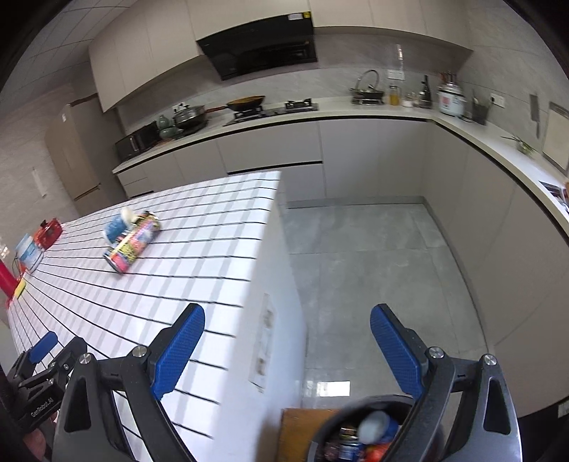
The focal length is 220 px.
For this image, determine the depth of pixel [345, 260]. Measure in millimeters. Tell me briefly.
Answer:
Along the camera's viewing axis, pixel [345, 260] is 1331mm out.
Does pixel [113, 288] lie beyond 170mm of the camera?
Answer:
Yep
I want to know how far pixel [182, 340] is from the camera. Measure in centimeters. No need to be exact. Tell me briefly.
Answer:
The estimated depth of pixel [182, 340] from the camera is 8cm.
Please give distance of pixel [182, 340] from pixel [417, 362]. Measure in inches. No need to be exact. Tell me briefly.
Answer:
The direct distance between pixel [182, 340] and pixel [417, 362] works out to 4in.
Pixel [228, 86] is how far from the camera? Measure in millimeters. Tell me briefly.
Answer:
From the lens, pixel [228, 86] is about 1552mm away.
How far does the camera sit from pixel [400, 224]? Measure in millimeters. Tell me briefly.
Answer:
From the viewpoint of this photo, pixel [400, 224] is 1468mm away.
